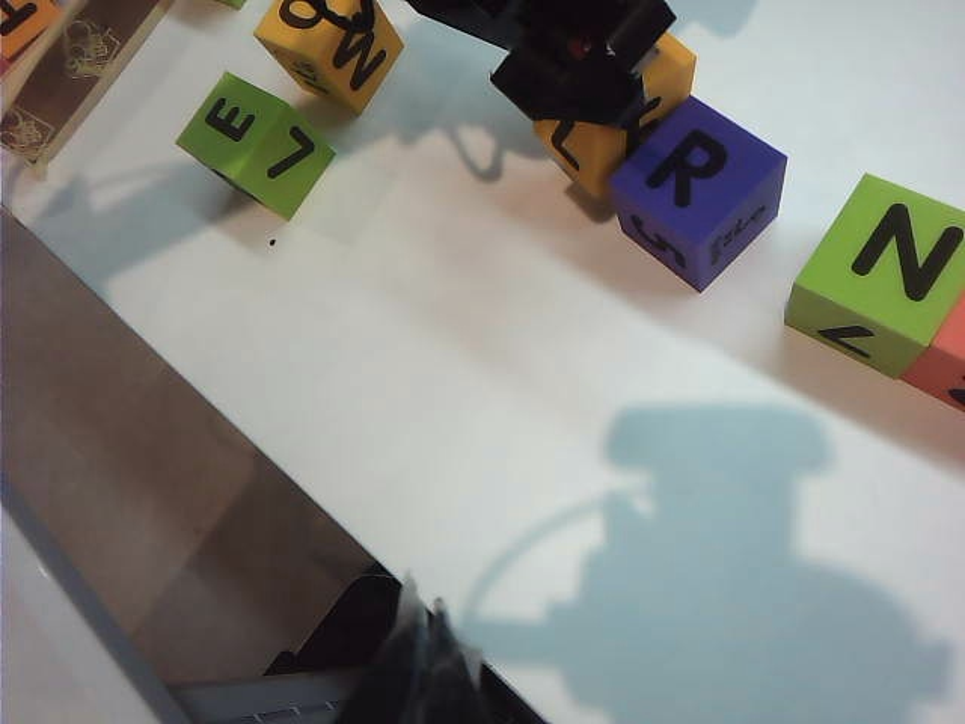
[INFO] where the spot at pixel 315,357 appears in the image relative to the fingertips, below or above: above
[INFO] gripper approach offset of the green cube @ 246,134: 30.7cm
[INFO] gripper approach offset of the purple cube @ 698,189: 21.3cm
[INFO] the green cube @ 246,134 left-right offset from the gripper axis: left: 12.7cm
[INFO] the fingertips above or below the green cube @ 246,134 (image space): below
